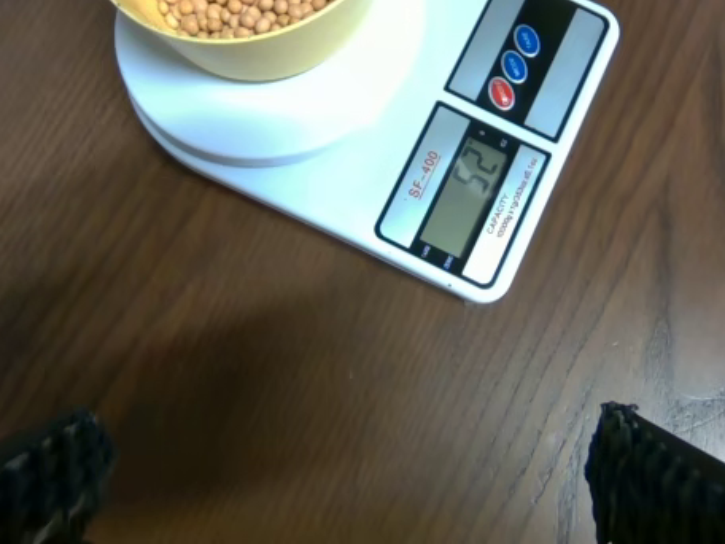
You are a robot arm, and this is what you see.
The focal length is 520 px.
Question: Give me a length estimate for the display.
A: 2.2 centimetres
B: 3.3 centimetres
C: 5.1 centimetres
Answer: C

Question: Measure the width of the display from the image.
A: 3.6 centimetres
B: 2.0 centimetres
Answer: B

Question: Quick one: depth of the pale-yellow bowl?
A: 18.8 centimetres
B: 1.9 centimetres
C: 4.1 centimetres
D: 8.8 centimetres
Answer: A

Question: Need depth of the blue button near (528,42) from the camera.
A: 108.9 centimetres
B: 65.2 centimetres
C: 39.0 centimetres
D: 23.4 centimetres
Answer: D

